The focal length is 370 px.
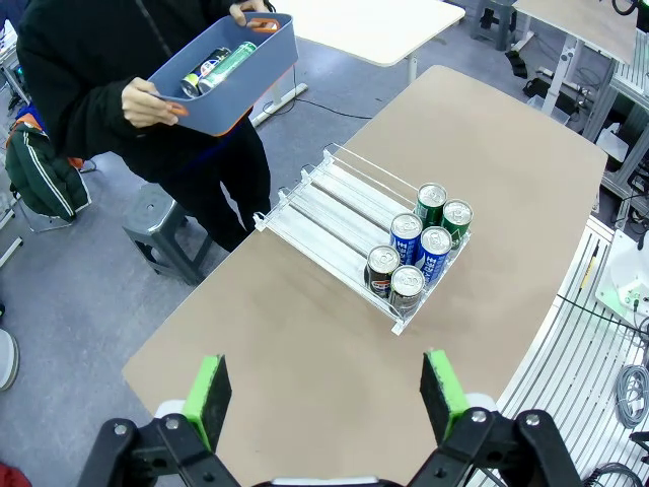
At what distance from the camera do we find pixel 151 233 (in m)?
1.401

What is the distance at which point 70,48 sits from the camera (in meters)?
0.496

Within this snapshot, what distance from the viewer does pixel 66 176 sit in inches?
69.90

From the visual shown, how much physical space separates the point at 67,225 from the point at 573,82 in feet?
12.678

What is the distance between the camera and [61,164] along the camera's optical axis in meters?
1.722

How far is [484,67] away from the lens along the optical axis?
2372 mm

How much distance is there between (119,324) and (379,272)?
163.7cm

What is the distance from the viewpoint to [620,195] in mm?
1568

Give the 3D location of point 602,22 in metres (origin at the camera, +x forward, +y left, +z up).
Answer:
(1.144, -1.344, 1.083)

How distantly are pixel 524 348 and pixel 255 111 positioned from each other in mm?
2223

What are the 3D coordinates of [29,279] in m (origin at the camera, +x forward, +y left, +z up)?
(1.850, 1.970, -0.223)

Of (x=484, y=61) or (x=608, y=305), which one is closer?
(x=608, y=305)

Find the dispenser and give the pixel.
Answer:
(321, 206)

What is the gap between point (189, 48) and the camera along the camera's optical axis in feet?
2.042

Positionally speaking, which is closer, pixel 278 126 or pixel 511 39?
pixel 278 126

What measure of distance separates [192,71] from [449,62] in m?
2.418

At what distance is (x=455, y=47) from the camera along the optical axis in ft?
8.267

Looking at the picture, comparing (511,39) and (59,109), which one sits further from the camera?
(511,39)
